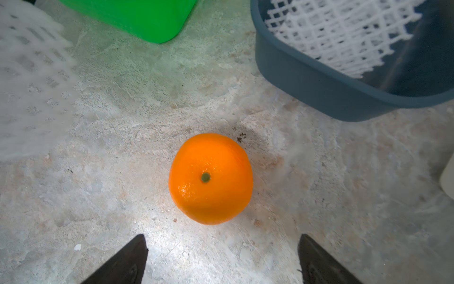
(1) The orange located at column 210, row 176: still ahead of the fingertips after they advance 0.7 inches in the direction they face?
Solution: yep
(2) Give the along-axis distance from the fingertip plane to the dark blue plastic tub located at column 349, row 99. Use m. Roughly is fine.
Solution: Around 0.07 metres to go.
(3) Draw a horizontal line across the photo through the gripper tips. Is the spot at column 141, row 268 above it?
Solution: Nope.
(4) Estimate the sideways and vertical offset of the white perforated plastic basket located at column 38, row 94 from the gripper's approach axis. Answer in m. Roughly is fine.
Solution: It's 0.26 metres left and 0.05 metres up.
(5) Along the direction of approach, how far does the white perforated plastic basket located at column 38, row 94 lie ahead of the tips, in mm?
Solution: About 176 millimetres.
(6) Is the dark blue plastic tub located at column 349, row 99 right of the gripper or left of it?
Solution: right
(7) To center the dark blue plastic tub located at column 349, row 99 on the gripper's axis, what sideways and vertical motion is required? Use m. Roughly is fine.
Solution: Move 0.10 metres right and 0.07 metres up.
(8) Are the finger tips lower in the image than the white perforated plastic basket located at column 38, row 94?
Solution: Yep.
